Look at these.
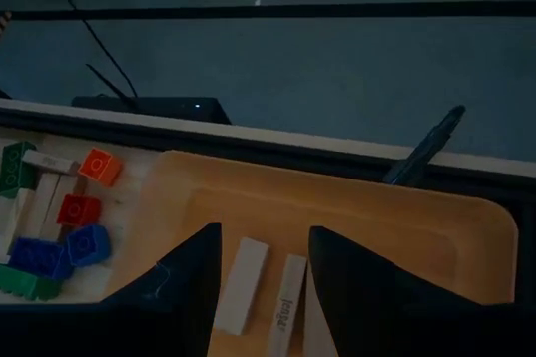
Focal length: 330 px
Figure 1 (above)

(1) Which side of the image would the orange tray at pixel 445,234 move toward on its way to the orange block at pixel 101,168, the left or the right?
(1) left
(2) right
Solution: (1)
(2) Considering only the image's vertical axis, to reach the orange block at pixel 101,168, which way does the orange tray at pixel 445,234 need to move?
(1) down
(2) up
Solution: (2)
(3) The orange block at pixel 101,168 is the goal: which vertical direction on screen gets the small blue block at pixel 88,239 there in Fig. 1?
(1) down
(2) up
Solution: (2)
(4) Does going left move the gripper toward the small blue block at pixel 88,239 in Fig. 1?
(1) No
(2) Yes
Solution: (2)
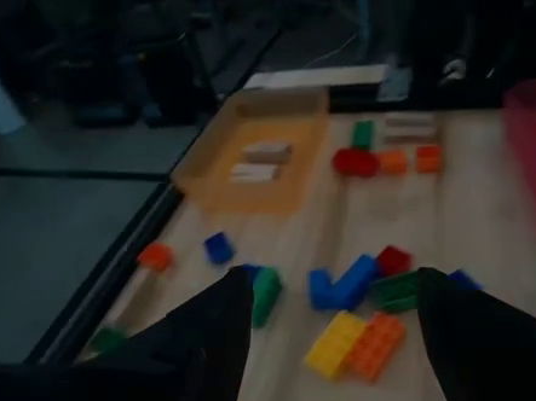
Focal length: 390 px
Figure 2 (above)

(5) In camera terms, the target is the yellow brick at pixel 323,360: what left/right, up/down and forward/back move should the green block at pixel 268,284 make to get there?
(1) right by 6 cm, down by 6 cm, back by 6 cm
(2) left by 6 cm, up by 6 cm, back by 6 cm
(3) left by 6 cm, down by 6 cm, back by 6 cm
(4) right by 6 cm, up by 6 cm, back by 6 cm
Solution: (1)
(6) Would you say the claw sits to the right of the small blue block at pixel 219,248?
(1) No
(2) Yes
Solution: (2)
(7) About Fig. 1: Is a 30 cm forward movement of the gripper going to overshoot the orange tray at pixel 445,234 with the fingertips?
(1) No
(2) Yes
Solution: (2)
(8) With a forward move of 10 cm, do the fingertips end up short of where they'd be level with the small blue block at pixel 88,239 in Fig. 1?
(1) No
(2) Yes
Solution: (2)
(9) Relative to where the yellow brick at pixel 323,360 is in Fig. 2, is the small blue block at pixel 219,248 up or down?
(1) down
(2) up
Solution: (2)
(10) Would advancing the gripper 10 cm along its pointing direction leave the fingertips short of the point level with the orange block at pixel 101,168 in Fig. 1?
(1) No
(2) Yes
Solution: (2)
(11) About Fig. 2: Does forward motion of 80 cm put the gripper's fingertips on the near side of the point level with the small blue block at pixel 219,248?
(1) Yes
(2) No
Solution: (2)
